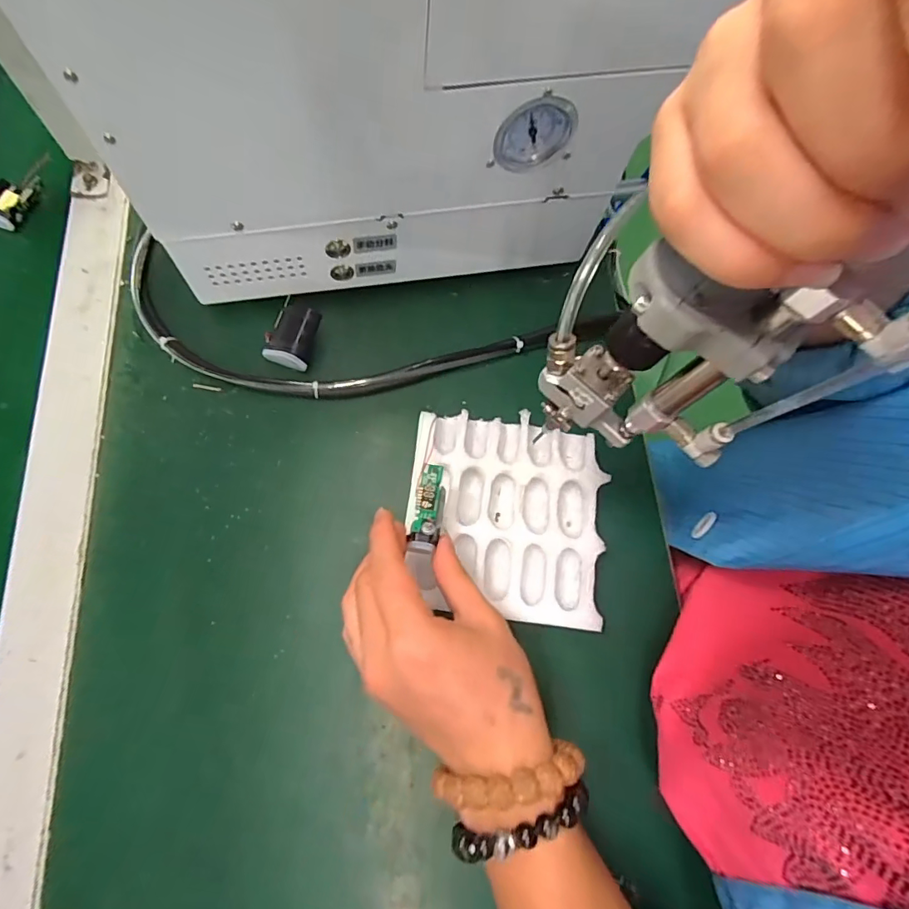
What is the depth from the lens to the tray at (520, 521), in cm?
33.8
